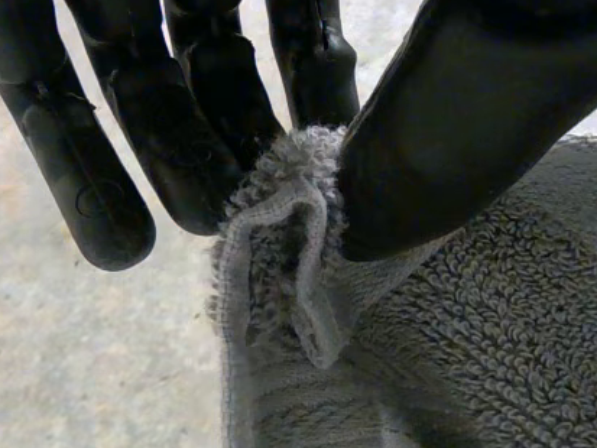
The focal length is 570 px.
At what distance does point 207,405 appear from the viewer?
0.53m

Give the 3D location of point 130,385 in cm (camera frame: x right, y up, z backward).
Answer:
(-15.3, -14.7, -50.4)

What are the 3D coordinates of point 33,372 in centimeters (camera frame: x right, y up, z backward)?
(-22.8, -12.8, -47.4)

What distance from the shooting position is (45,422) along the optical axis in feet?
1.53

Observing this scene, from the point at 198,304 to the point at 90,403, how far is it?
0.14m

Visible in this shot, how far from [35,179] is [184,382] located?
23.5cm

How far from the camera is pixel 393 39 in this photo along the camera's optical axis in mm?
666

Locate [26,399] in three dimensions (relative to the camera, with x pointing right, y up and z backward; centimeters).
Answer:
(-23.1, -14.9, -46.6)

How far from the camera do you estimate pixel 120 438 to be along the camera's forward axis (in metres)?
0.49

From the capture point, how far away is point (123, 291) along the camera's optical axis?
52.7 centimetres

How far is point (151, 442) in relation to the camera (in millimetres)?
495

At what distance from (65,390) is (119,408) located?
4.9 cm

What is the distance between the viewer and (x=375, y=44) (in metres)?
0.66

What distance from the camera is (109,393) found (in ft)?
1.62

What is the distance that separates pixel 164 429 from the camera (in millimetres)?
504
